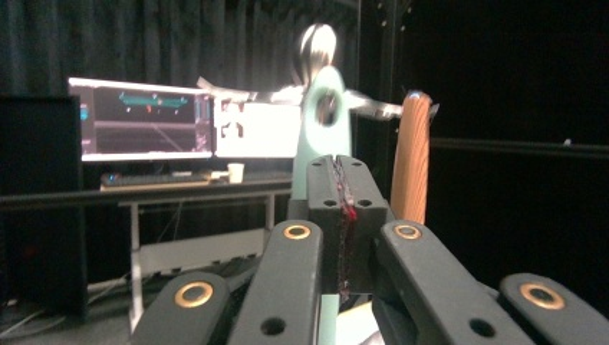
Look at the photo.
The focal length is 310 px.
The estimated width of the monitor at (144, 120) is 0.35 m.
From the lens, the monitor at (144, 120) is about 1.44 m away.
